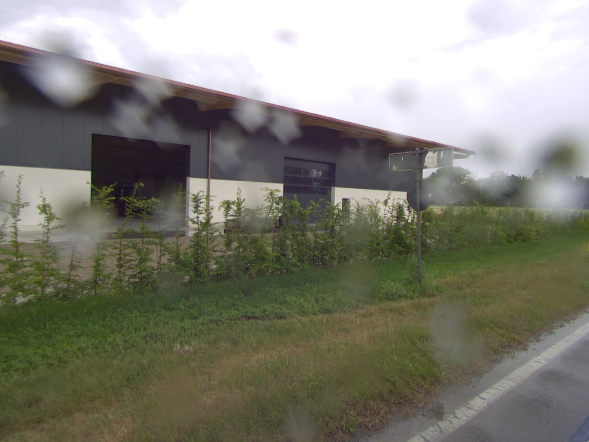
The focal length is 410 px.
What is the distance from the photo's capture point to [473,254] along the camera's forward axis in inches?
566

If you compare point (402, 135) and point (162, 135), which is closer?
point (162, 135)

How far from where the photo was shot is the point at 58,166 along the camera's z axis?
20.4 m

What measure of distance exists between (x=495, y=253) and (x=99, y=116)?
1994cm

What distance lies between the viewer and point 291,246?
9.45 meters

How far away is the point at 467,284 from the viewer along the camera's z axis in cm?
911

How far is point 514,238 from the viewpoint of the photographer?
60.8 ft

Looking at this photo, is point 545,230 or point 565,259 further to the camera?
point 545,230

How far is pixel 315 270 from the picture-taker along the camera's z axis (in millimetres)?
9482

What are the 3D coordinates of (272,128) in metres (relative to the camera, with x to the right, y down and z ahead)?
(-1.60, -6.54, 30.14)

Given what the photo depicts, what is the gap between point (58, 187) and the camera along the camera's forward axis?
2043 centimetres

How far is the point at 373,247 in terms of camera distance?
11.6 metres

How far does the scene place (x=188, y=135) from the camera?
2533 cm

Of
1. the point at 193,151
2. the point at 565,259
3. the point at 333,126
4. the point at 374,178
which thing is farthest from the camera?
the point at 374,178

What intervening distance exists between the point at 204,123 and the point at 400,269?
62.2 feet

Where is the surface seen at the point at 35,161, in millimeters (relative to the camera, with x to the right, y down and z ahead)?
(-12781, -2848, 19657)

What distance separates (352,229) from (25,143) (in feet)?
56.4

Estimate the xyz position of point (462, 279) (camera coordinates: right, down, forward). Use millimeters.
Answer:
(3804, 1275, 9633)

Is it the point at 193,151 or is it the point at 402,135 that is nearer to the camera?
the point at 193,151

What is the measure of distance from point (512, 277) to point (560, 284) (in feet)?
5.18

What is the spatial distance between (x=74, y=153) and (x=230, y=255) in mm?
16599

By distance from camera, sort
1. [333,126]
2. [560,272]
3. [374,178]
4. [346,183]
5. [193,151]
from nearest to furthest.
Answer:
[560,272] → [193,151] → [333,126] → [346,183] → [374,178]

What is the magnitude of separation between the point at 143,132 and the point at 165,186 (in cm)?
2482
